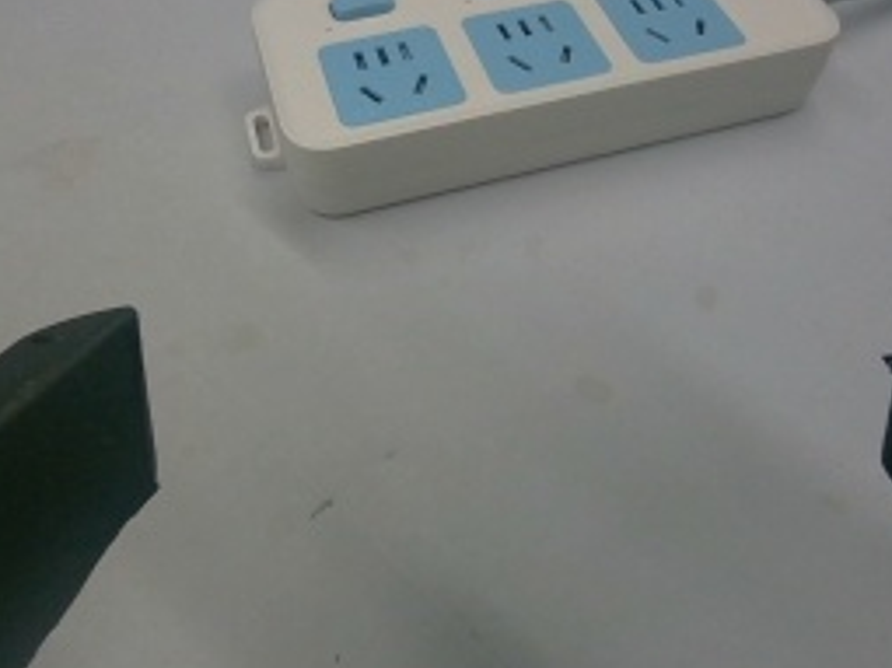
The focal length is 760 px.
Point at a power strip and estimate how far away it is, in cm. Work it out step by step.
Position in the image: (491, 68)
Endpoints: (248, 113), (826, 8)
Apparent size = sqrt((826 - 248)^2 + (113 - 8)^2) = 587 px
Real size ≈ 17.6 cm
Distance from the camera = focal length * real size / apparent size = 760 * 17.6 / 587 = 22.8 cm
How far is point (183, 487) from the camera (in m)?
0.17
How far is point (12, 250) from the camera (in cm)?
20.8
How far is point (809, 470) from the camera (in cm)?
17.4
